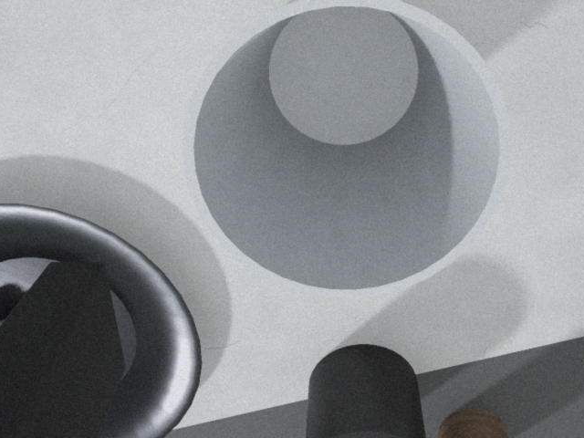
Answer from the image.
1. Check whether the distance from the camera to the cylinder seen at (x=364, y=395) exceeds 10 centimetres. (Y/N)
Y
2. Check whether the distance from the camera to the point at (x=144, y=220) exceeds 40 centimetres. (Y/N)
N
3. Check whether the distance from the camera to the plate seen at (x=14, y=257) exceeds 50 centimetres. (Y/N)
N
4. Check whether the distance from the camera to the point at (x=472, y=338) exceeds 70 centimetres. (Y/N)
N
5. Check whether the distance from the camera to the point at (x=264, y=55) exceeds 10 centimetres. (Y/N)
Y
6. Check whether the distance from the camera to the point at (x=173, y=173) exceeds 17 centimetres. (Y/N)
Y
